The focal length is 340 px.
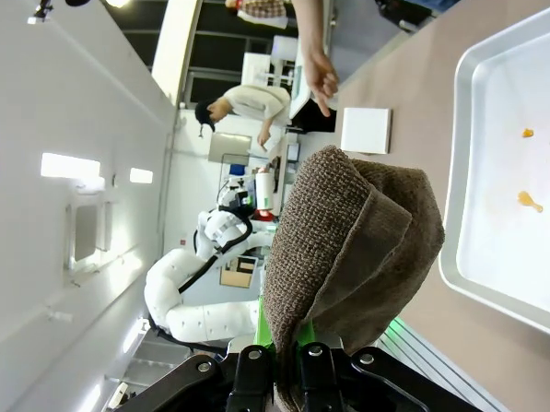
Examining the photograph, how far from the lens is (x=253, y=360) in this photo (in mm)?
97

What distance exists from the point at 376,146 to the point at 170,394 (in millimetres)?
757

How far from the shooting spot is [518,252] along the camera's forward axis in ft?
1.09

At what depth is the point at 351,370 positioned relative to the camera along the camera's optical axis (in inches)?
3.69

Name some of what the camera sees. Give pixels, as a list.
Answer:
- folded brown towel [356,234]

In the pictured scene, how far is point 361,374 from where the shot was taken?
3.54 inches

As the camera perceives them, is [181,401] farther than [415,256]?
No

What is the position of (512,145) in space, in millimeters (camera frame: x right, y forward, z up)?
(311, 359, 82)

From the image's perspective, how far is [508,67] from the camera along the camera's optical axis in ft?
1.17

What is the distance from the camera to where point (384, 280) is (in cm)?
14.5

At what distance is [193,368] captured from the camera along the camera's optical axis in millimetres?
91

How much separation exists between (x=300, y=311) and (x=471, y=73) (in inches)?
19.14

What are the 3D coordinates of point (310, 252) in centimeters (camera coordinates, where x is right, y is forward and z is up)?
(1.2, 11.2, -1.5)

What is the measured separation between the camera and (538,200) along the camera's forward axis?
0.997 ft

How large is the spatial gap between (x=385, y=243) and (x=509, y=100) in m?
0.40

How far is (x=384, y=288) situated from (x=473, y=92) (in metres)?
0.42
